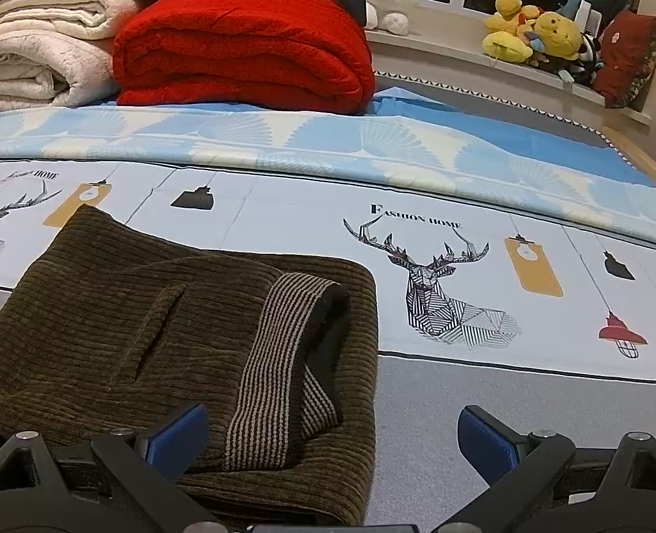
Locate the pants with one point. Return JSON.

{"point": [154, 341]}

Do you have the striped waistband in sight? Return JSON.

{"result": true}

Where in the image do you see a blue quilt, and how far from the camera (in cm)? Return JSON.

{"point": [338, 145], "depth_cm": 74.2}

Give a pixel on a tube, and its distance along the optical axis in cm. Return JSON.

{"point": null, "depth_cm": null}

